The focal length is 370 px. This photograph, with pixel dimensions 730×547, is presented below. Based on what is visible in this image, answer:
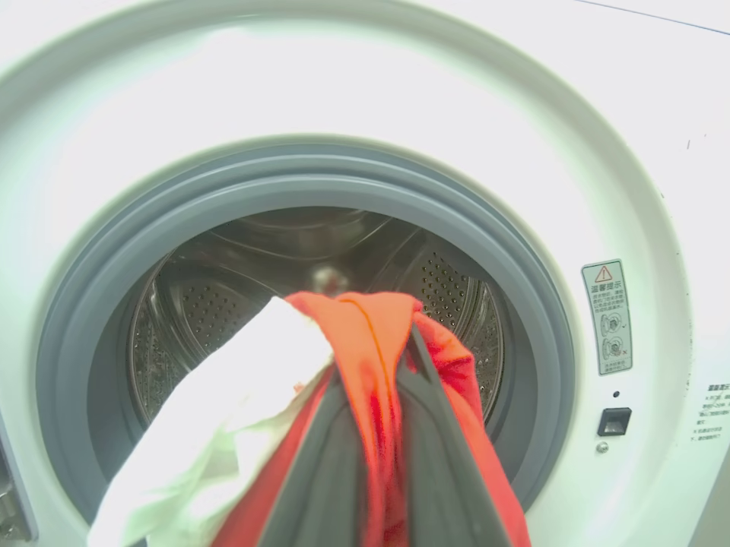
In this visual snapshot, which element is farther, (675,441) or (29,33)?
(675,441)

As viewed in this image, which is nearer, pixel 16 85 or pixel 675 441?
pixel 16 85

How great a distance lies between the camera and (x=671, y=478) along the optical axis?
9.79 inches

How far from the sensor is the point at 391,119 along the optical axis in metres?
0.193

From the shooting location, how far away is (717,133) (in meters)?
0.191

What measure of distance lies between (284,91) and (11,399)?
232mm

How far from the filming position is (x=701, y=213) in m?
0.201

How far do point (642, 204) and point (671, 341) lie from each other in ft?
0.325

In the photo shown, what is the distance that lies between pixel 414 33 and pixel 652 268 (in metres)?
0.197

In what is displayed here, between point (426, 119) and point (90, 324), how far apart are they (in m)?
0.211

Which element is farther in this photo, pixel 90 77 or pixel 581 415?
pixel 581 415

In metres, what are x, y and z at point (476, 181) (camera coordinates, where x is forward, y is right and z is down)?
(0.205, 0.062, -0.050)

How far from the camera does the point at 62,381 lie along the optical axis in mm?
210

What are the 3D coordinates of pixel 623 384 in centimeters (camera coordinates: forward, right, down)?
(24.7, 18.4, 7.9)

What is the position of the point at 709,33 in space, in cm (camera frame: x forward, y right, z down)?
(18.0, 17.8, -12.6)

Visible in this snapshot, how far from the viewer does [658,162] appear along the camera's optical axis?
192 mm

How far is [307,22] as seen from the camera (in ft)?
0.585

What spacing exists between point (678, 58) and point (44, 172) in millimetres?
324

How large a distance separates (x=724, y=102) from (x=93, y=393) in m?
0.397

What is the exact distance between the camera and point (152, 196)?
0.193m

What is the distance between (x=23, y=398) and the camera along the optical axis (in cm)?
21.3
